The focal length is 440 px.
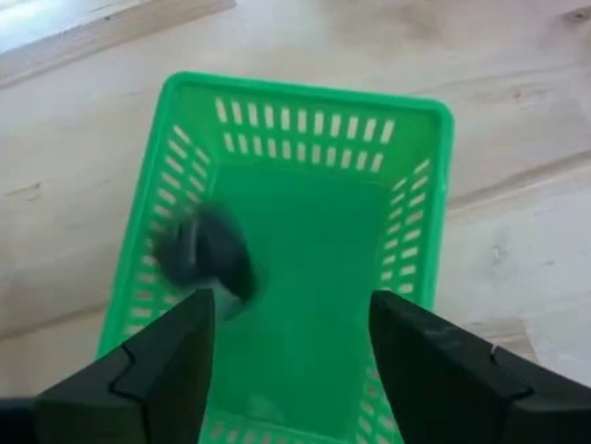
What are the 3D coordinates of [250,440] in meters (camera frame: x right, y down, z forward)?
(-0.020, 0.097, 0.193)

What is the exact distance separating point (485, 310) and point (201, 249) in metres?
0.144

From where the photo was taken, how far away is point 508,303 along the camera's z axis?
226mm

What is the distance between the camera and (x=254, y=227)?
22.5 cm

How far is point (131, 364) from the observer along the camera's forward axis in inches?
2.53

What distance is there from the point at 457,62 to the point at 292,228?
5.19 inches

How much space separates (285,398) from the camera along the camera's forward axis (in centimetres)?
20.5

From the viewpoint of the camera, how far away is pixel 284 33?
0.257m

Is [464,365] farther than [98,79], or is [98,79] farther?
[98,79]

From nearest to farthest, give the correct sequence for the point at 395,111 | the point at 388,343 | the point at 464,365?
the point at 464,365
the point at 388,343
the point at 395,111

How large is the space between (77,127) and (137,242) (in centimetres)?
11.3

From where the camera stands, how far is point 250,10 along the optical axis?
260mm

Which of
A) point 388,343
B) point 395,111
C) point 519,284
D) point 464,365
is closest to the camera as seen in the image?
point 464,365

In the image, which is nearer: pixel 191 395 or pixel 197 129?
pixel 191 395

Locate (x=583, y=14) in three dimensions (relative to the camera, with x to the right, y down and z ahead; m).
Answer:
(0.157, -0.114, 0.259)

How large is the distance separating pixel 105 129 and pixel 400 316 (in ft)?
0.700

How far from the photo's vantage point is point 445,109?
0.581 feet

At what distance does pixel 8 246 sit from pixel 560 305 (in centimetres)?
28.8

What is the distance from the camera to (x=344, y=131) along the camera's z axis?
19.7cm

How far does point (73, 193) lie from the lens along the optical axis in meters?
0.236

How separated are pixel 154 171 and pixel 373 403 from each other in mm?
137

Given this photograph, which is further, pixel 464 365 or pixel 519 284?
pixel 519 284

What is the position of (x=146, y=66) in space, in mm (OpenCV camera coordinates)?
(-87, -91, 252)
